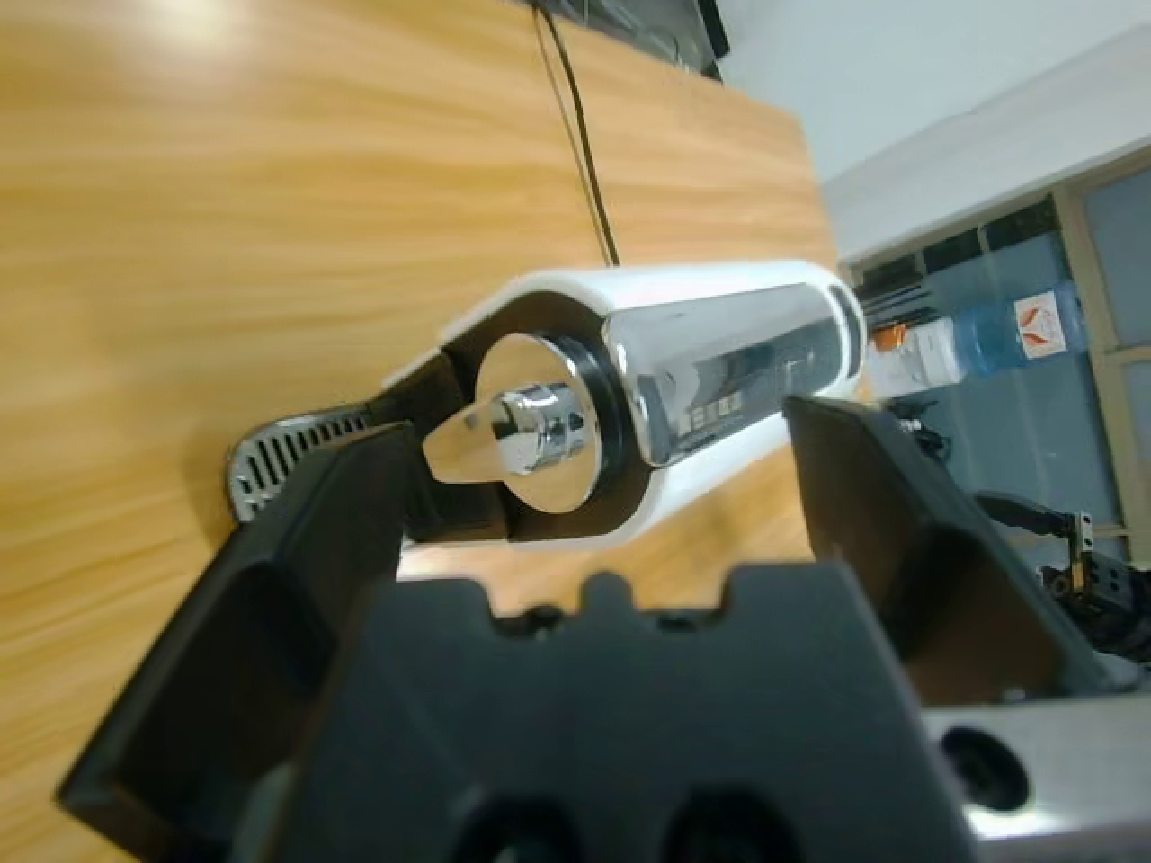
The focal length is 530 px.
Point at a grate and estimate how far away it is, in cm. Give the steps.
Location: (261, 462)
Endpoints: (229, 493), (336, 408)
Apparent size = sqrt((336 - 229)^2 + (493 - 408)^2) = 137 px
Real size ≈ 6.3 cm
Depth = focal length * real size / apparent size = 530 * 6.3 / 137 = 24.4 cm
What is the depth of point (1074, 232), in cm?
190.1
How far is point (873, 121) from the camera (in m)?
2.072
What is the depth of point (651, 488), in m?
0.175
